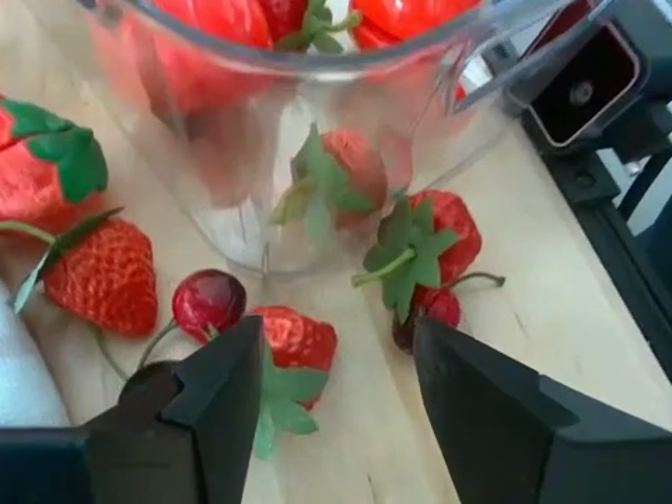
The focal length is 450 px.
(1) Which one is more in the foreground, the spot at (563, 319) or the cherry seen at (209, 300)?
Solution: the cherry seen at (209, 300)
(2) What is the distance between the camera and the strawberry seen at (293, 340) in inches? Round it.
Solution: 5 inches
(3) Need the camera-distance difference: the spot at (62, 165) minus the spot at (429, 329). (Unit: inches) Round it.
Solution: 1 inch
(4) Quick one: the spot at (657, 142) or the spot at (434, 289), which is farther out from the camera?
Solution: the spot at (657, 142)
(5) Distance of the spot at (510, 392) from the lens in inches? Round it.
Solution: 3 inches
(6) Can you measure the spot at (342, 69) to the strawberry seen at (293, 340) in inches? Round it.
Solution: 3 inches
